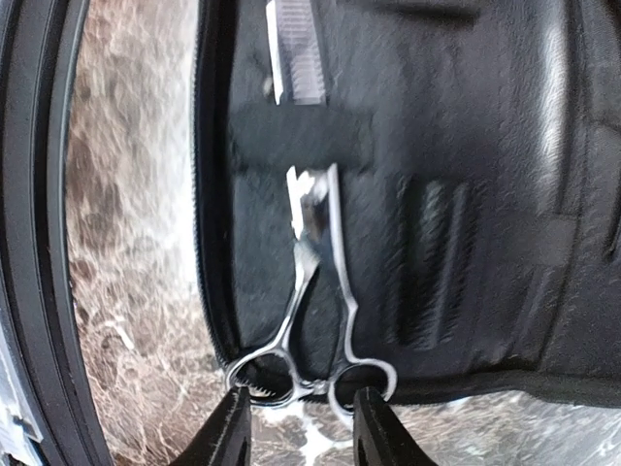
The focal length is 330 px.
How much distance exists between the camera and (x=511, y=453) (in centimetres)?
13.2

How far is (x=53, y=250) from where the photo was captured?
108 millimetres

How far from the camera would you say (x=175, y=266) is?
0.351ft

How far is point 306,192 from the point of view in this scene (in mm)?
90

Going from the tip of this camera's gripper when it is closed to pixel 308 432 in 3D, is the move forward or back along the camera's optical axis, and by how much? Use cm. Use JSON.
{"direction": "forward", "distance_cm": 3.3}

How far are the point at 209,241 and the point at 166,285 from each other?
2.9 cm

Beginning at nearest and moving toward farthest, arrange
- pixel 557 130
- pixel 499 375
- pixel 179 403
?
1. pixel 557 130
2. pixel 499 375
3. pixel 179 403

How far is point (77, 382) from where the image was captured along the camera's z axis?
0.13m

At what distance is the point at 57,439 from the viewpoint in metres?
0.15

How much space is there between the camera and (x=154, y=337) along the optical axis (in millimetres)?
116

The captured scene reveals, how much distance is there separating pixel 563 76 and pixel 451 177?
5.3cm

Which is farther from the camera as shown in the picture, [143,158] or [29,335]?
[29,335]

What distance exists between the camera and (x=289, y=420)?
0.409ft

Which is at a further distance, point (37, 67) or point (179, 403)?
point (179, 403)

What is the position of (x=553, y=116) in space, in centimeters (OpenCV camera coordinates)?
(7.8, -3.6, 7.8)

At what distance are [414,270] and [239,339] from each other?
61mm

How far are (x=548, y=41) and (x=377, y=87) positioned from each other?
0.06 m

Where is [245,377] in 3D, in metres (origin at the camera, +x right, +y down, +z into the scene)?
(-0.020, 0.051, 0.111)

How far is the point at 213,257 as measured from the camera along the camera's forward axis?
9.7 centimetres

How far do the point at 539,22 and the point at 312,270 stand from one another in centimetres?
10.7

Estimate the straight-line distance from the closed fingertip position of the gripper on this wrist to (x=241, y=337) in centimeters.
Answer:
3.0

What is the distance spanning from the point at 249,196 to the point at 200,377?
0.08 meters

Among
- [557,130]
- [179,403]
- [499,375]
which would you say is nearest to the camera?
[557,130]

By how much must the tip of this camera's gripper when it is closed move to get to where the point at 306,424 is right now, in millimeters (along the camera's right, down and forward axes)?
(2, 29, 31)

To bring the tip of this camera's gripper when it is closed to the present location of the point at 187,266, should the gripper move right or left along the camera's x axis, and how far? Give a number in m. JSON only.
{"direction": "left", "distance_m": 0.038}

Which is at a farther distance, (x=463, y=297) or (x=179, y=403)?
(x=179, y=403)

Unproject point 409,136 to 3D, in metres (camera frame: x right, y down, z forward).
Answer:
(0.030, -0.027, 0.085)
